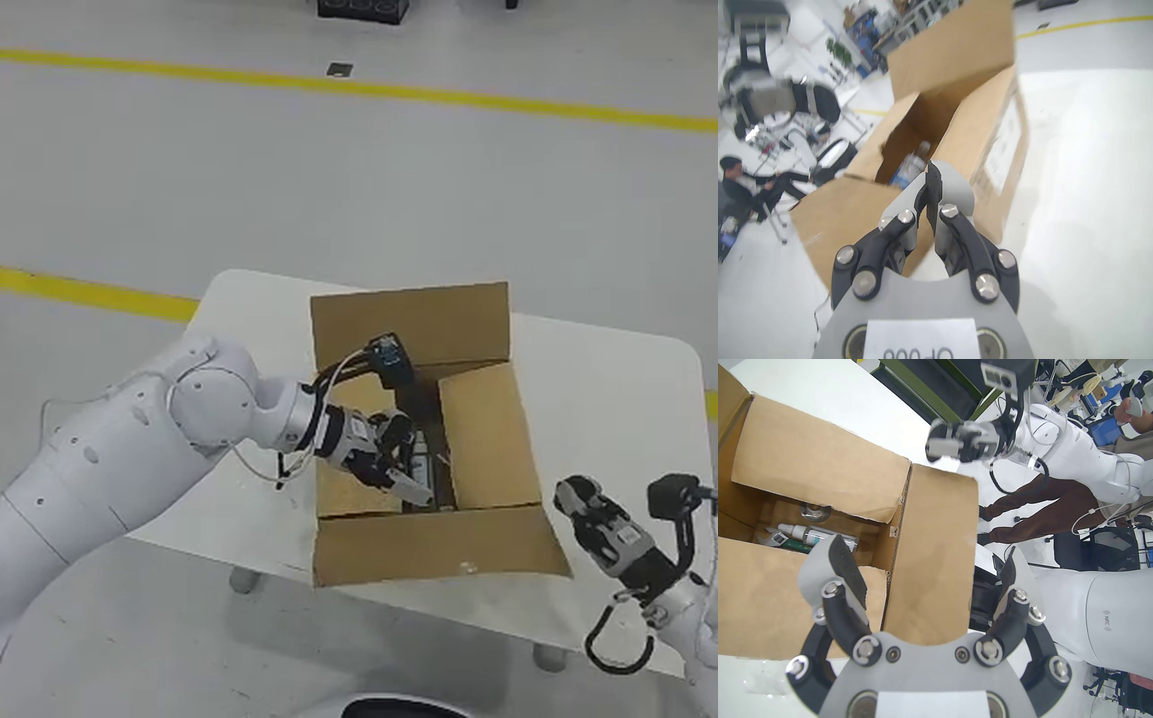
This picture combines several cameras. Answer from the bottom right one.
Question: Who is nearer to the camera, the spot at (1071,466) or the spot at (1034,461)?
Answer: the spot at (1034,461)

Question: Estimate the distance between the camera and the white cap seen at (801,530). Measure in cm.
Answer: 29.3 centimeters

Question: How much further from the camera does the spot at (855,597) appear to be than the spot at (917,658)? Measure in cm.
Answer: 2.6 centimeters

